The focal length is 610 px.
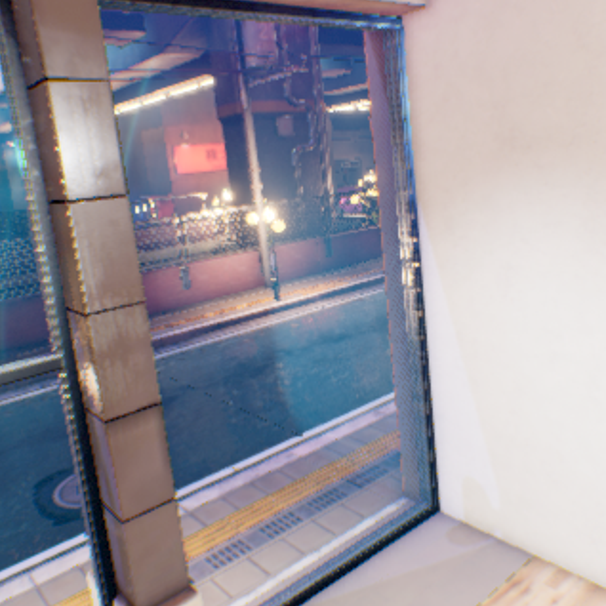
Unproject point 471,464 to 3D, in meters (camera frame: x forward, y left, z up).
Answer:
(5.13, -1.44, -1.34)

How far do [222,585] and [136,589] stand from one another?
1.67 meters

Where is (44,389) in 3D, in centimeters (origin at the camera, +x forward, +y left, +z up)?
(1106, 444, -147)

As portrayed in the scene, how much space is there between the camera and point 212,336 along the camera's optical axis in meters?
13.2

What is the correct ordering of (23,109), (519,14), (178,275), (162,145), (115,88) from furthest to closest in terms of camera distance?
(162,145) → (115,88) → (178,275) → (519,14) → (23,109)

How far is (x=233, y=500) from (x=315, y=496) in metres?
0.82

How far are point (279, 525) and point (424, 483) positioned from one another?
4.49 ft

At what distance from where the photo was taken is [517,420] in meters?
4.64

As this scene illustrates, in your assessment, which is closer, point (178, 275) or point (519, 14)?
point (519, 14)

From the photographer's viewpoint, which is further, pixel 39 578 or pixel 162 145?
pixel 162 145

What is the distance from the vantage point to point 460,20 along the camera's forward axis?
422 centimetres

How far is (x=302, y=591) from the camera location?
184 inches

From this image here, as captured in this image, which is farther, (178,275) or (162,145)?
(162,145)

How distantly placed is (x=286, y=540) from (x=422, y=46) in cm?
426

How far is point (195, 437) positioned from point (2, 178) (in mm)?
39913

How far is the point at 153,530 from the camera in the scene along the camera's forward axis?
11.5 ft

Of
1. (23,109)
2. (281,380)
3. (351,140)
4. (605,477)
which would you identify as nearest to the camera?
(23,109)

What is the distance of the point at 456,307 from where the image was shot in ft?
16.0

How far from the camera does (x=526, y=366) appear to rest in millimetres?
4453

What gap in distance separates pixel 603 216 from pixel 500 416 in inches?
71.2

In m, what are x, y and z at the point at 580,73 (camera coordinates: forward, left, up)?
(3.62, -1.74, 1.44)

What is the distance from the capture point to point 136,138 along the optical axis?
124 feet

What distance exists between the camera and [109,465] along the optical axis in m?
3.37
